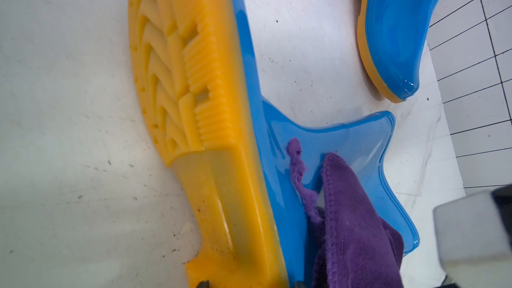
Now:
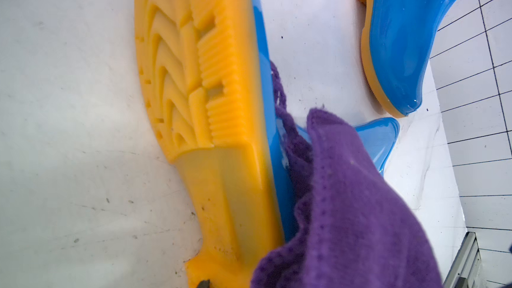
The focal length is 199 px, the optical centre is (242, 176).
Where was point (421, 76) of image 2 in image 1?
[417, 59]
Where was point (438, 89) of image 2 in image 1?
[439, 80]
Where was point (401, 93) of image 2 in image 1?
[398, 78]
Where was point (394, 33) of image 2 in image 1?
[390, 19]
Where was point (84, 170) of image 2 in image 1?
[87, 133]
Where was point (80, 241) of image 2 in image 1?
[83, 197]
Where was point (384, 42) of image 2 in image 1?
[380, 27]
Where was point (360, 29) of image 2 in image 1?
[356, 17]
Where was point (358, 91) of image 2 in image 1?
[354, 76]
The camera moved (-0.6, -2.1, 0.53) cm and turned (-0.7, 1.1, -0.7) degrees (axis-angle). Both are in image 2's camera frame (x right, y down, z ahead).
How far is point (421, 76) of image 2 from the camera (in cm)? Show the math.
In image 1: (417, 59)
Lens distortion: small, but non-square pixels can throw off triangulation
Depth by eye ≈ 25.8 cm
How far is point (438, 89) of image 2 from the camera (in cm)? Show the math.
In image 1: (439, 80)
Lens distortion: small, but non-square pixels can throw off triangulation
Depth by eye ≈ 51.8 cm
